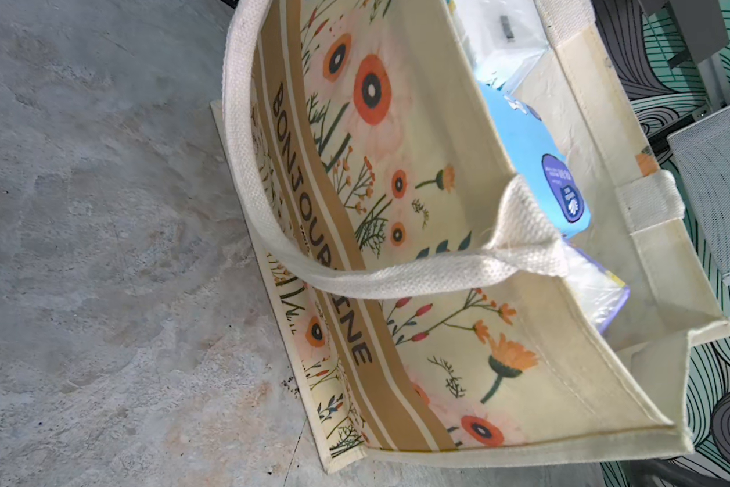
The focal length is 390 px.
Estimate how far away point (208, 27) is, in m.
0.43
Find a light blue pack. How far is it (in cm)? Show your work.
Pixel: (529, 143)
Edges: (499, 91), (578, 232)
Apparent size = sqrt((578 - 499)**2 + (232 - 91)**2) = 162 px
Physical size ~ 9.7 cm
Distance = focal length * physical size / apparent size = 390 * 9.7 / 162 = 23.4 cm
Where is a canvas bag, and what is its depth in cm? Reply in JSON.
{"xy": [463, 368], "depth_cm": 19.0}
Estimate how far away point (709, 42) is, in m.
0.46
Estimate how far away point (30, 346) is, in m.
0.25
